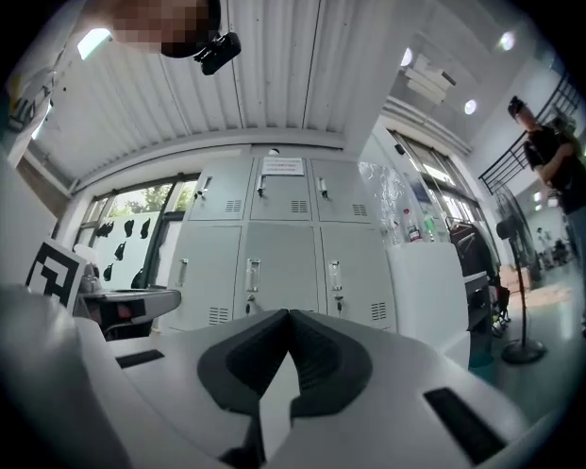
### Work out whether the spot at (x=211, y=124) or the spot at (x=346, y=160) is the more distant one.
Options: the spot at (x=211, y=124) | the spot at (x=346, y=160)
the spot at (x=211, y=124)

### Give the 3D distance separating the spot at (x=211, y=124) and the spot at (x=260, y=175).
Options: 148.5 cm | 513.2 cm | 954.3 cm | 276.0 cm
148.5 cm

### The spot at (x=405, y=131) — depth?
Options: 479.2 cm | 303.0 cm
303.0 cm

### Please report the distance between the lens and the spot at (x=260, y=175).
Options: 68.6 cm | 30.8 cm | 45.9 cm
68.6 cm

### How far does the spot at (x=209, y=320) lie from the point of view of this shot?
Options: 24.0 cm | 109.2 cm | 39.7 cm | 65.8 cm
39.7 cm

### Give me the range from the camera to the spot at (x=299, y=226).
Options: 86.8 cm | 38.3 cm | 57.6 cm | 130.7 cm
57.6 cm

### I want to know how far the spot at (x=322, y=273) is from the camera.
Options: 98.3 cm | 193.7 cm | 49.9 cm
49.9 cm

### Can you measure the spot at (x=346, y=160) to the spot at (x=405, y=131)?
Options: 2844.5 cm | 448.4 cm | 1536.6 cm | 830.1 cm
448.4 cm

